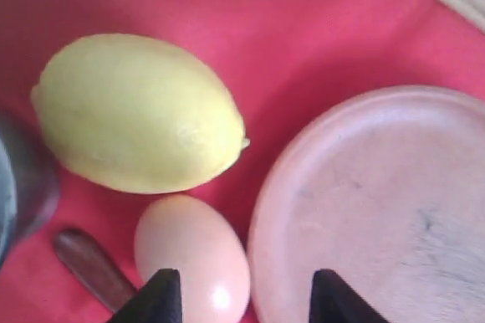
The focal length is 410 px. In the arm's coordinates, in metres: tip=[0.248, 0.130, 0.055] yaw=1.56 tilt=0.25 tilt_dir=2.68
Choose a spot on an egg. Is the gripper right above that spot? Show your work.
Egg: at (194, 264)
Going straight down, the gripper lands at: (236, 264)
Gap right in the image ≈ -0.016 m
Gap up in the image ≈ 0.001 m
Image right, in the arm's axes = (cos(yaw), sin(yaw)) = (cos(1.56), sin(1.56)) = (0.011, 1.000)
Image up, in the arm's axes = (-sin(yaw), cos(yaw)) = (-1.000, 0.011)
Move = gap right × image right + gap up × image up = -0.016 × (0.011, 1.000) + 0.001 × (-1.000, 0.011) = (-0.001, -0.016) m
Goal = tip + move = (0.248, 0.130) + (-0.001, -0.016) = (0.247, 0.114) m
Length of the move = √((-0.001)² + (-0.016)²) = 0.016 m
Lined up (within 0.02 m)? 0.016 < 0.02, so yes
